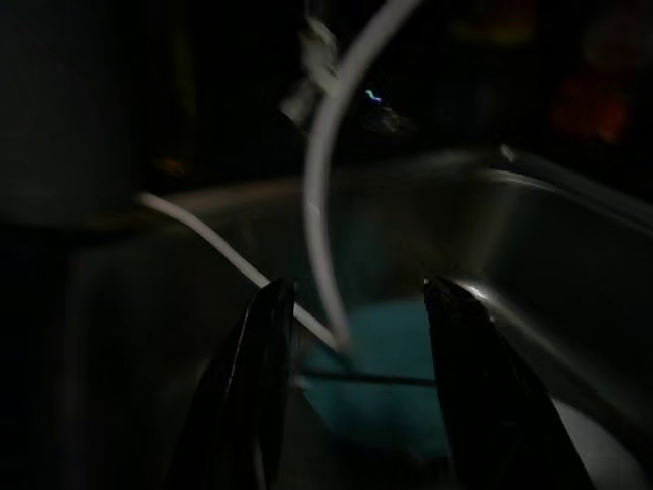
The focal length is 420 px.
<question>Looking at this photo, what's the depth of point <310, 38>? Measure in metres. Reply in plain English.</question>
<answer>Looking through the camera, point <310, 38> is about 0.381 metres away.</answer>
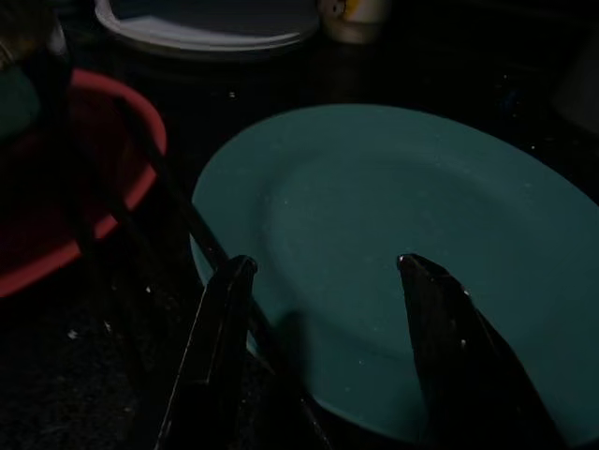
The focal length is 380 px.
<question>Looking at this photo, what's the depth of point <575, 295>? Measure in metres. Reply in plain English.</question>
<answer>Looking through the camera, point <575, 295> is about 0.168 metres away.</answer>
